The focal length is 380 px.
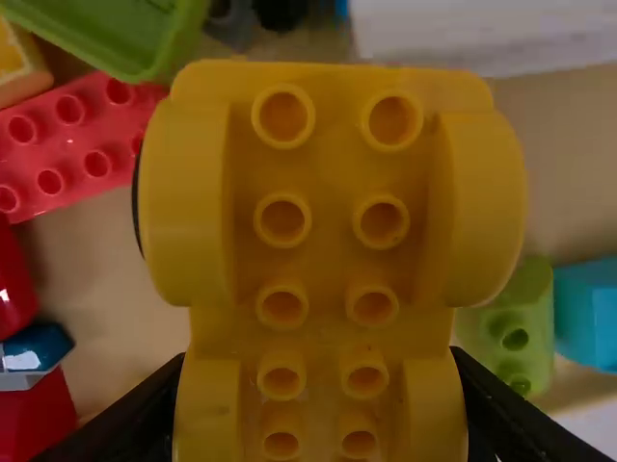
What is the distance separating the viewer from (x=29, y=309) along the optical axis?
129mm

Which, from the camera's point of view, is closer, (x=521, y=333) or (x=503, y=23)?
(x=503, y=23)

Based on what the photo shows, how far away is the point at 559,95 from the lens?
0.115 m

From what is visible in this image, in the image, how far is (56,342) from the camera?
0.140 m

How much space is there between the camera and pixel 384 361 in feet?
0.228

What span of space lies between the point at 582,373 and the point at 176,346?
0.156 metres

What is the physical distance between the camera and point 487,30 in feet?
0.247

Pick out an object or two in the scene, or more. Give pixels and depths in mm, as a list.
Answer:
- dark blue block (38, 347): 134 mm

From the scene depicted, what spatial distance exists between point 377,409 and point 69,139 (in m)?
0.114

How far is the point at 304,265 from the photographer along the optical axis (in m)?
0.062

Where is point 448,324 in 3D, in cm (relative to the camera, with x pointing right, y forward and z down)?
(2.4, 6.8, 1.6)

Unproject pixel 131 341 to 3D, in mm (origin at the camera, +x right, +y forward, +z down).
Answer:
(-73, 146, 42)

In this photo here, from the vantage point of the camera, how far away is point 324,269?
0.063m

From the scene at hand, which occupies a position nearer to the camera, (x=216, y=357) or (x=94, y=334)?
(x=216, y=357)

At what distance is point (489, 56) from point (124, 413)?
97mm

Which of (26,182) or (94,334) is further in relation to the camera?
(94,334)

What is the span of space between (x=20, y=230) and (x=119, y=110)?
0.065 meters

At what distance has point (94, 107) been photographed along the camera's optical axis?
0.359 ft
